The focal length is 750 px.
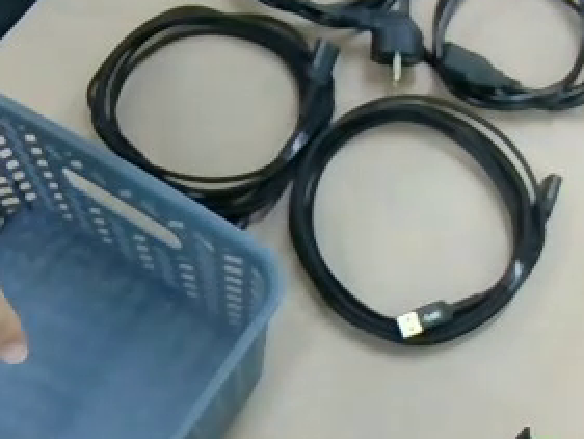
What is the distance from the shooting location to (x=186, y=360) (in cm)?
44.1

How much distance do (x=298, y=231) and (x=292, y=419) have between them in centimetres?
11.6

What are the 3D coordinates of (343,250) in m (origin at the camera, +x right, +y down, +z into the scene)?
(0.033, 0.019, 0.479)

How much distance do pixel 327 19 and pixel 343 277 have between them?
19.5cm

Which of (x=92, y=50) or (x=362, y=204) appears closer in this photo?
(x=362, y=204)

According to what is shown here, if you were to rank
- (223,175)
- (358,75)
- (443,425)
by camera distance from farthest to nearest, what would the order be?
(358,75) → (223,175) → (443,425)

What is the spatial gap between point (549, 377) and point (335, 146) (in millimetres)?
203

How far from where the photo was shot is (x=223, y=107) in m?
0.53

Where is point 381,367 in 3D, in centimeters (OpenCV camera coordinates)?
(5.5, 8.7, 44.5)

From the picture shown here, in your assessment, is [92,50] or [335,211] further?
[92,50]

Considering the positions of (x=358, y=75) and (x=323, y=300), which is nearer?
(x=323, y=300)

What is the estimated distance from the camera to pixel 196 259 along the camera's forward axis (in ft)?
1.28

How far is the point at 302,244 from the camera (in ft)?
1.54

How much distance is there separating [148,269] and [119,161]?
11.3cm

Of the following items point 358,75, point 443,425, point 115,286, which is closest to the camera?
point 443,425

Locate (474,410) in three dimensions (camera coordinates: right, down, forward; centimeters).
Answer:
(11.1, 11.1, 43.3)

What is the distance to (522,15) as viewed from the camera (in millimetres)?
566

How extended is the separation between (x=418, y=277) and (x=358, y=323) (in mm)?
54

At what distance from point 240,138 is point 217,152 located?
0.02 m

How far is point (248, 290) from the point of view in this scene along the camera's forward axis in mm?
377

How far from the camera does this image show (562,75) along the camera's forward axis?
1.779ft

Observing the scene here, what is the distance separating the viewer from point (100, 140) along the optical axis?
0.52 m

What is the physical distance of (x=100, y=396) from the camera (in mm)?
431
